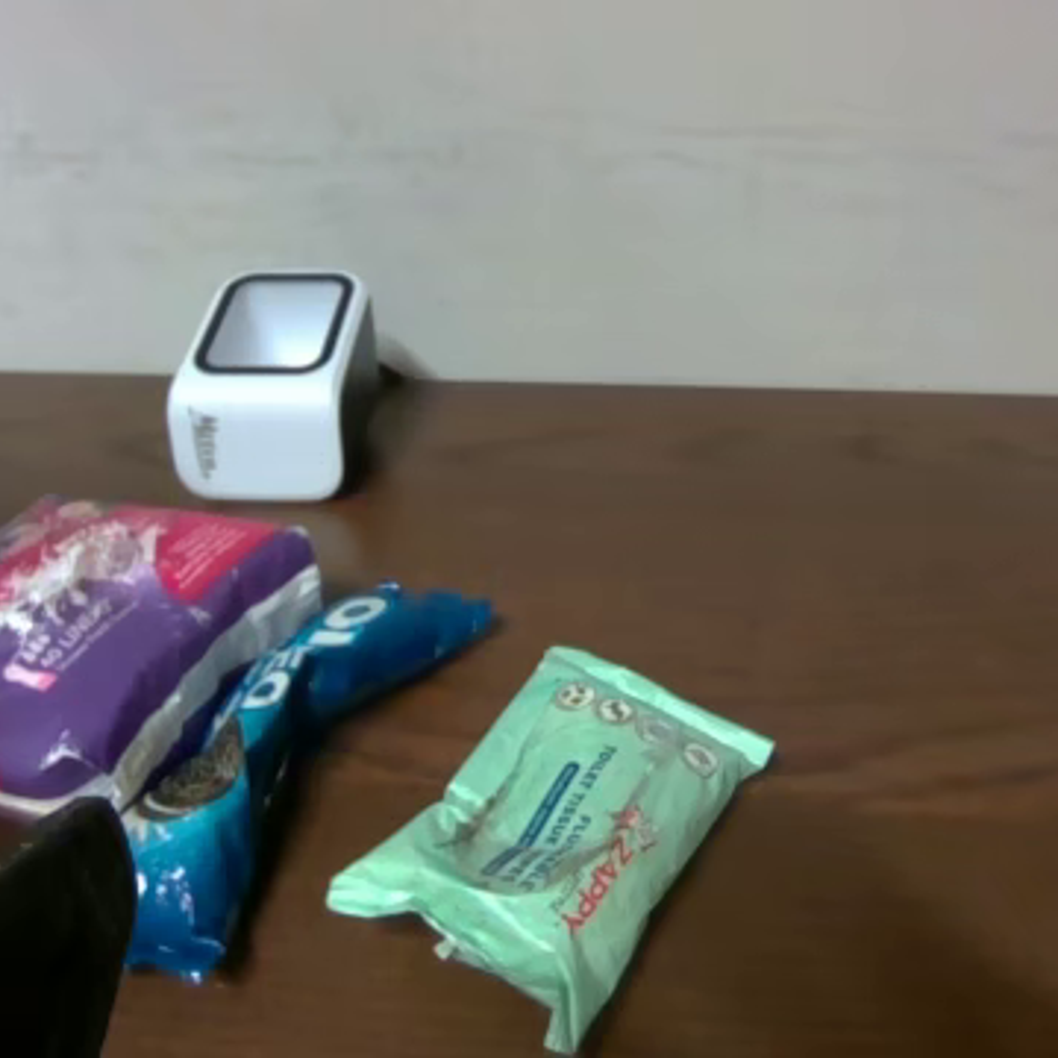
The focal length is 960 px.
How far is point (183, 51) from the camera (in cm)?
54.2
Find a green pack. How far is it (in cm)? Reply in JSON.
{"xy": [533, 865], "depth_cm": 25.7}
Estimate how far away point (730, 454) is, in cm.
53.1
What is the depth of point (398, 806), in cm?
31.7
